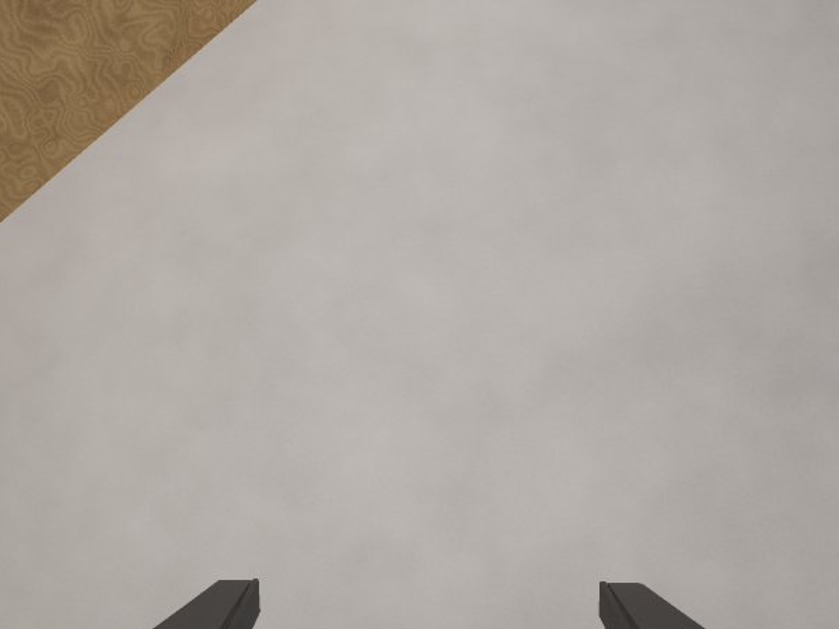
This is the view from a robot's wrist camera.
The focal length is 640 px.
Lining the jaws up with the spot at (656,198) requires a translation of 7.9 centimetres to the right and 7.9 centimetres up.
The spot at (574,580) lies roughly 8.3 centimetres from the fingertips.
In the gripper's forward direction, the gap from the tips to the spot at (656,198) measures 12.2 centimetres.
